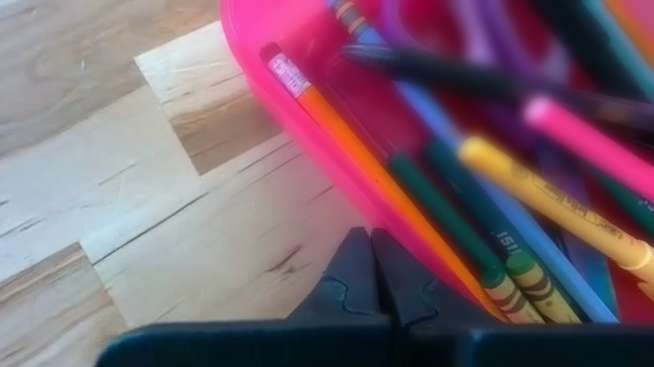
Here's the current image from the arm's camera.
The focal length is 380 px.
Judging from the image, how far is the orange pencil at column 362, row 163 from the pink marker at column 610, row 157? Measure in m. 0.072
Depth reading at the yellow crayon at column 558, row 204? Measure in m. 0.105
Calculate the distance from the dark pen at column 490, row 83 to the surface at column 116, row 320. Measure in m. 0.132
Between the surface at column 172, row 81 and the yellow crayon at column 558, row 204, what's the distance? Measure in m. 0.124
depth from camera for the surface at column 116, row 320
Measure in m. 0.112
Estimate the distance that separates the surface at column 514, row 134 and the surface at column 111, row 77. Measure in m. 0.132
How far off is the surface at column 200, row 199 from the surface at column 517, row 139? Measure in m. 0.106
